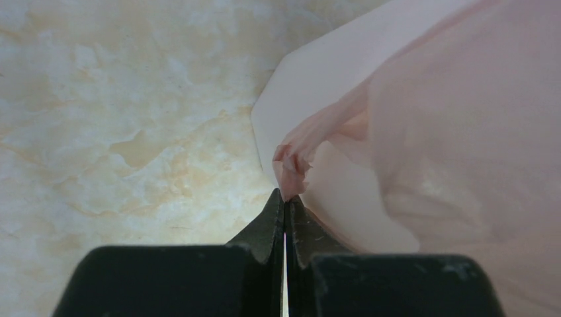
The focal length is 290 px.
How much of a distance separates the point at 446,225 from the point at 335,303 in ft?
0.66

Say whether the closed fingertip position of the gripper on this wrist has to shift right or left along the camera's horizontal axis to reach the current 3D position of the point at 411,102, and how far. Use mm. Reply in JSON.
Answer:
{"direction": "right", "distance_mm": 92}

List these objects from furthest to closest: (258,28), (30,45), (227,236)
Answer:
(227,236), (258,28), (30,45)

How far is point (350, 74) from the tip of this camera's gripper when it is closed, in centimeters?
10.9

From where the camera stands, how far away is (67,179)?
0.752 feet

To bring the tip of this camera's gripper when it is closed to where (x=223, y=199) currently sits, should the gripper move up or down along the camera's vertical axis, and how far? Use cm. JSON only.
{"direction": "down", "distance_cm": 2.1}

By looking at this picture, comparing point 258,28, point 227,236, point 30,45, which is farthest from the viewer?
point 227,236

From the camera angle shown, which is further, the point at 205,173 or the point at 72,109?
the point at 205,173

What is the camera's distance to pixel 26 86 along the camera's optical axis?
20.5 centimetres

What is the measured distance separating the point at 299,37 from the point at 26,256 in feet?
0.99

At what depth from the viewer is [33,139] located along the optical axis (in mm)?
214

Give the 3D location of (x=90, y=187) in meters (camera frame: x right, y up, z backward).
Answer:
(-0.163, -0.025, -0.237)

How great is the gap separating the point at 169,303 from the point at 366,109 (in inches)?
7.80

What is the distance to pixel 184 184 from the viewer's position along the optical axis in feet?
0.87

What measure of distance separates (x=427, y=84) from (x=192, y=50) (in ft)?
0.62

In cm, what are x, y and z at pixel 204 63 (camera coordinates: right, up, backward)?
(-7.0, 8.2, -24.7)

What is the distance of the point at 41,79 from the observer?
20.8cm

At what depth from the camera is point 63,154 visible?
8.82 inches

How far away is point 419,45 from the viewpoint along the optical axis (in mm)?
209

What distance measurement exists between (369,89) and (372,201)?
0.268ft

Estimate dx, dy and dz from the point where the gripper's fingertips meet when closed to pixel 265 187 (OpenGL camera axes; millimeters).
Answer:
(-20, -11, -149)

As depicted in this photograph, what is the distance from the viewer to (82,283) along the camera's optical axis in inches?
1.28

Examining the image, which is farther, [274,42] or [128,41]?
[274,42]

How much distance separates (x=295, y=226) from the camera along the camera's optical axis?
98mm

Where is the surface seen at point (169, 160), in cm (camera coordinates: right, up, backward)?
(-10.4, -0.2, -25.6)

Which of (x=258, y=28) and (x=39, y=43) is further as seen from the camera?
(x=258, y=28)

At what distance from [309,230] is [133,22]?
0.22 meters
